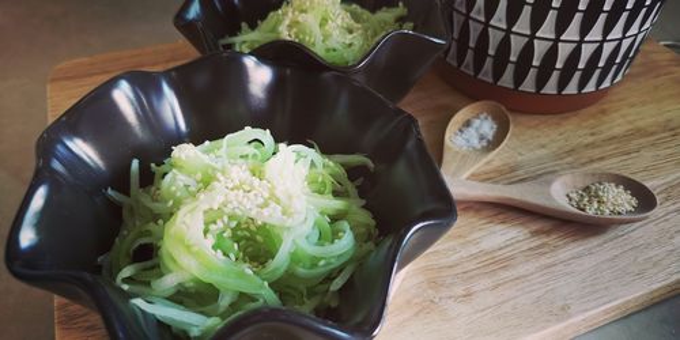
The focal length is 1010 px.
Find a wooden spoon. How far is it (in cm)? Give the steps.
Location: (555, 195)
Edge pixels: (449, 187), (656, 200)
Span in pixels = √((656 - 449)² + (200 - 187)²) = 207 px
Real span ≈ 9.9 cm
Depth = focal length · real span / span in pixels = 1010 · 9.9 / 207 = 48.3 cm
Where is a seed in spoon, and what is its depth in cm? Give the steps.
Location: (603, 199)
Edge pixels: (567, 197), (637, 200)
Span in pixels = √((637 - 567)² + (200 - 197)²) = 70 px
Real span ≈ 3.3 cm
Depth = focal length · real span / span in pixels = 1010 · 3.3 / 70 = 47.6 cm
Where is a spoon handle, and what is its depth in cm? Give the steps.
Location: (507, 195)
Edge pixels: (448, 184), (565, 208)
Span in pixels = √((565 - 448)² + (208 - 184)²) = 119 px
Real span ≈ 5.7 cm
Depth = focal length · real span / span in pixels = 1010 · 5.7 / 119 = 48.4 cm
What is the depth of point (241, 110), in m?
0.469
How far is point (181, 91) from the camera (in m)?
0.463
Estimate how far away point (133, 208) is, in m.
0.431
